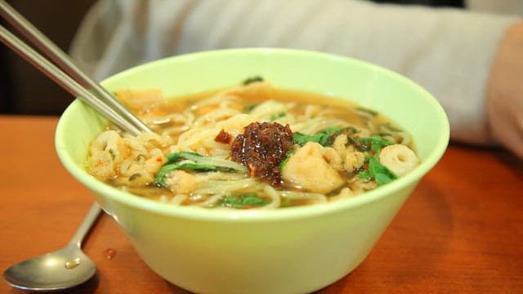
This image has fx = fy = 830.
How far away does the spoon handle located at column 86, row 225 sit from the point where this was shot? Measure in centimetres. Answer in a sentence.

The spoon handle located at column 86, row 225 lies at roughly 44.7 centimetres from the camera.

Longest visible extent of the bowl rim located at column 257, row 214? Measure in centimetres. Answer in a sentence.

The overall length of the bowl rim located at column 257, row 214 works out to 16.0 centimetres.

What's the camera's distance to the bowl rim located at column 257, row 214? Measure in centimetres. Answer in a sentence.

The bowl rim located at column 257, row 214 lies at roughly 33.2 centimetres from the camera.

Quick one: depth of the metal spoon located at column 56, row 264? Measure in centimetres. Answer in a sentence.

The distance between the lens and the metal spoon located at column 56, row 264 is 41.1 centimetres.

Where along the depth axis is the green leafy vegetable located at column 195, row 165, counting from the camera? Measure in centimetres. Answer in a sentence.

The camera is separated from the green leafy vegetable located at column 195, row 165 by 40.9 centimetres.

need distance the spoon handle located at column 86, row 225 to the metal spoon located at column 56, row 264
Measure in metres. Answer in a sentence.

distance from the spoon handle located at column 86, row 225 to the metal spoon located at column 56, row 264 is roughly 0.039 metres

